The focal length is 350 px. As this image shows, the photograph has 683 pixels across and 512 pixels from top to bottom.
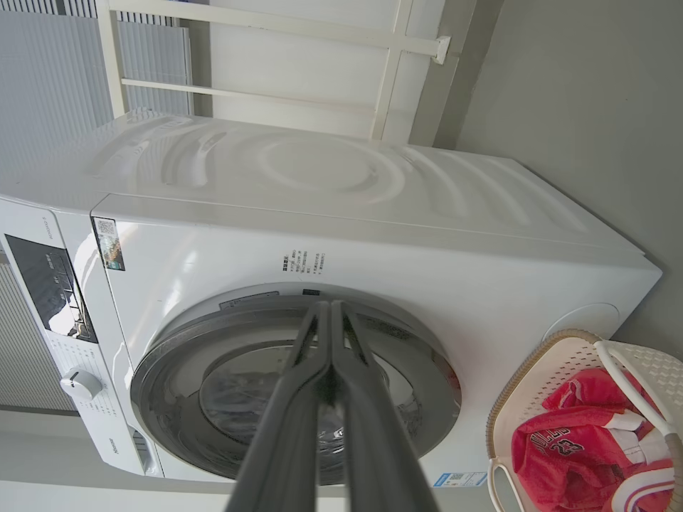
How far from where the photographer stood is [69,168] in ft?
1.491

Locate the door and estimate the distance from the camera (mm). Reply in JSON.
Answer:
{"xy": [163, 369], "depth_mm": 429}

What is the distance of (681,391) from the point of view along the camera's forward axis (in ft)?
1.234

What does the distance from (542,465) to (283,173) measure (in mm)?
556

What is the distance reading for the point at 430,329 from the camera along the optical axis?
0.469 meters

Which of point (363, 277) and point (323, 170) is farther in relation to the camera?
point (323, 170)

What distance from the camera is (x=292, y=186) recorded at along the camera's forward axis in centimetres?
51.6

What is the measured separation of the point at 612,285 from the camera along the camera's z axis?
0.463m

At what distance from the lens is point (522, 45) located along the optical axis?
91.9cm

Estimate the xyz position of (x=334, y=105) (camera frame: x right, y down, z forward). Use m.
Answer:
(-0.030, -0.530, 1.284)

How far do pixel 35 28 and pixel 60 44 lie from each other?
8.2cm

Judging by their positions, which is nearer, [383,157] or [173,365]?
[173,365]

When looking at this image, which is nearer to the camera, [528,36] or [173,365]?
[173,365]

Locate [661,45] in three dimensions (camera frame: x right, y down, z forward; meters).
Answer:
(0.480, -0.317, 0.550)

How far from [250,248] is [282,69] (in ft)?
3.254

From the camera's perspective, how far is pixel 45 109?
3.714 feet

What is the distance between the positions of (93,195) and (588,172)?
2.617 ft

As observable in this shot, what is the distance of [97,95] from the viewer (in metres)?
1.135
